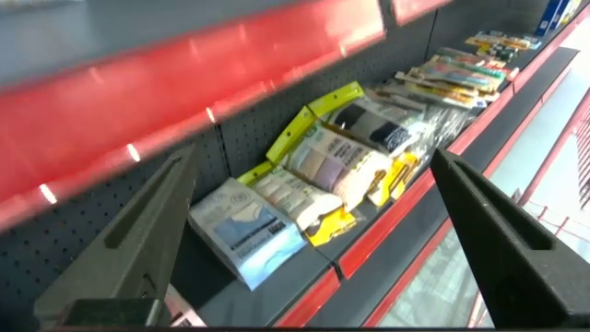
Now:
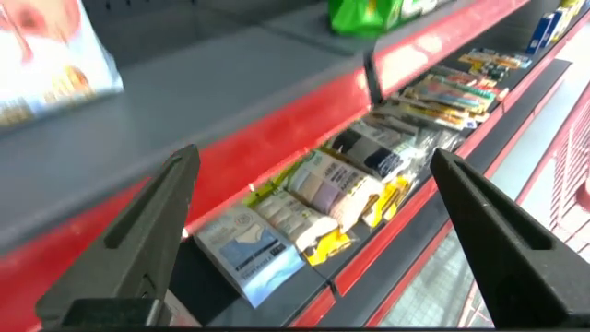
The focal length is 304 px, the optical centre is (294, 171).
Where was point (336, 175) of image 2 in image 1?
[340, 151]
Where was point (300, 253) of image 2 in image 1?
[302, 232]
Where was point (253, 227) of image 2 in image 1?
[251, 205]
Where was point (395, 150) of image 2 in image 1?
[402, 124]
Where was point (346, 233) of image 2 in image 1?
[350, 212]
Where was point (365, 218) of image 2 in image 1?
[371, 196]
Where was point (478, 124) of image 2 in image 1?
[488, 103]
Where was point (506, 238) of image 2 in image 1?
on the gripper
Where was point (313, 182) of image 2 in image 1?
[315, 158]
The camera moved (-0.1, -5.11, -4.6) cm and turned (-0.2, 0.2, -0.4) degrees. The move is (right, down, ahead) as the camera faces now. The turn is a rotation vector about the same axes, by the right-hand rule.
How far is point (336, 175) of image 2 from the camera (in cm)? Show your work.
Match in image 1: (340, 151)
Lens distortion: small
Corrected for the turn = (340, 151) rotated by (0.2, -0.2, 0.4) degrees = (339, 150)
Disparity in y = 150 - 175 = -25 px
Pixels from centre = 150 - 171 = -21 px
Depth = (focal length * move down - pixels from centre * move ahead) / disparity = (304 * (-5.11) - (-21) * (-4.6)) / (-25) = (-1553.44 - 96.6) / (-25) = -1650.04 / (-25) = 66.0 cm
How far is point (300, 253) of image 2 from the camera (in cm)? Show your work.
Match in image 1: (302, 232)
Lens distortion: small
Corrected for the turn = (302, 232) rotated by (0.2, -0.2, 0.4) degrees = (301, 231)
Disparity in y = 231 - 253 = -22 px
Pixels from centre = 231 - 171 = 60 px
Depth = (focal length * move down - pixels from centre * move ahead) / disparity = (304 * (-5.11) - 60 * (-4.6)) / (-22) = (-1553.44 - (-276)) / (-22) = -1277.44 / (-22) = 58.1 cm
